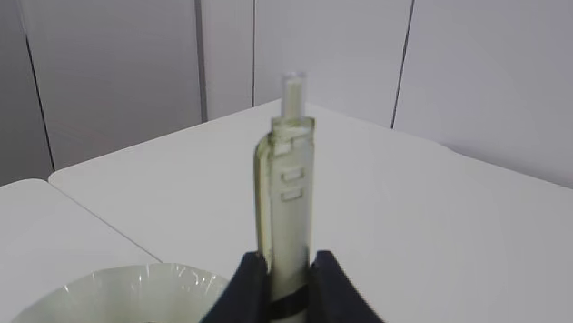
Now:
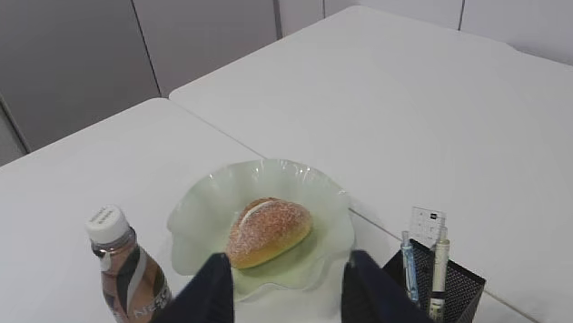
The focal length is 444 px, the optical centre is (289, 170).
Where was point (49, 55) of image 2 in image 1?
out of view
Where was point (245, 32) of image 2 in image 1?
[167, 116]
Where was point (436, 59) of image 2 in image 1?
[370, 154]
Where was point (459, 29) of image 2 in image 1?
[391, 127]
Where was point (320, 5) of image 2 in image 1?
[249, 93]
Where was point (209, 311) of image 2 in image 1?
on the gripper
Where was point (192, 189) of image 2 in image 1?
[32, 307]
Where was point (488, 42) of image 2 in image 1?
[422, 141]
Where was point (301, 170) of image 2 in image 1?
[202, 279]
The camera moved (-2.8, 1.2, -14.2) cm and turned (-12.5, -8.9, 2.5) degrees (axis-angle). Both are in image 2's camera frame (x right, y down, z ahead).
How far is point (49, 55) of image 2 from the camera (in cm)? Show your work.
In image 1: out of view, so can't triangulate
Depth ≈ 112.7 cm
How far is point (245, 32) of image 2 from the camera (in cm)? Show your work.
In image 1: (167, 116)
Lens distortion: small
With the camera's turn undone = (167, 116) rotated by (12.5, 8.9, -2.5) degrees = (230, 21)
Disparity in x = 230 - 245 = -15 px
Pixels from centre = 230 - 289 = -59 px
Depth = (focal length · move right - pixels from centre · move ahead) / disparity = (444 · (-2.8) - (-59) · (-14.2)) / (-15) = (-1243.2 - 837.8) / (-15) = -2081 / (-15) = 138.7 cm
